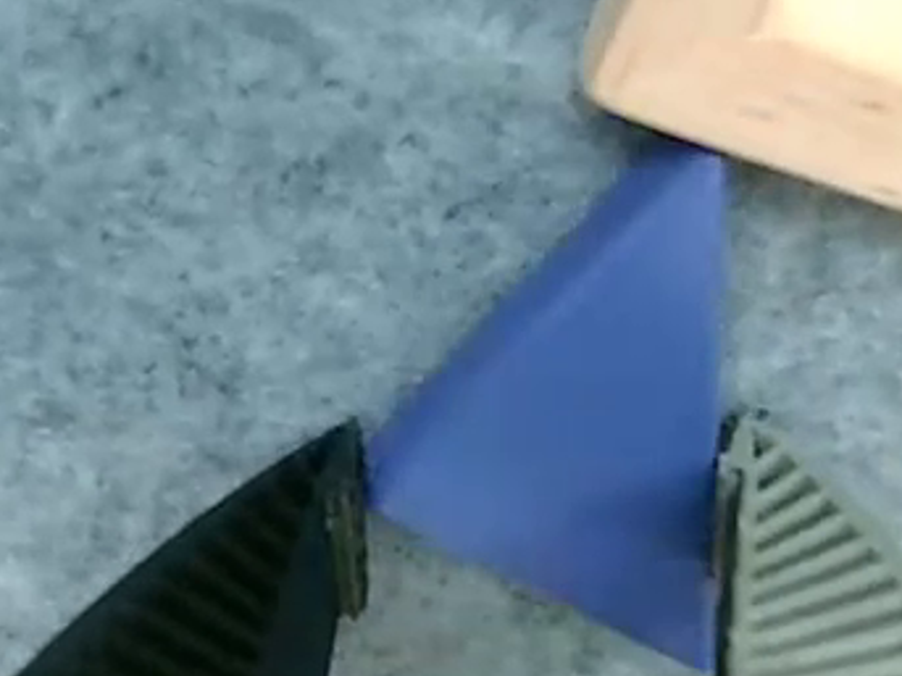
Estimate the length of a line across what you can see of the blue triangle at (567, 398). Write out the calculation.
Real span ≈ 2.9 cm
Edge pixels: (417, 391), (721, 407)
Apparent span = √((721 - 417)² + (407 - 391)²) = 304 px
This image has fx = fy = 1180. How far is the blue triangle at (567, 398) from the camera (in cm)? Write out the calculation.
Distance from the camera = focal length · real span / apparent span = 1180 · 2.9 / 304 = 11.3 cm
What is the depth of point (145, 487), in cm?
12.3
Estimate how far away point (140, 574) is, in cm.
10.2
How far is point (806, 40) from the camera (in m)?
0.092
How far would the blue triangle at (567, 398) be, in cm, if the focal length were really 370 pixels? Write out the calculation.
Distance from the camera = focal length · real span / apparent span = 370 · 2.9 / 304 = 3.5 cm
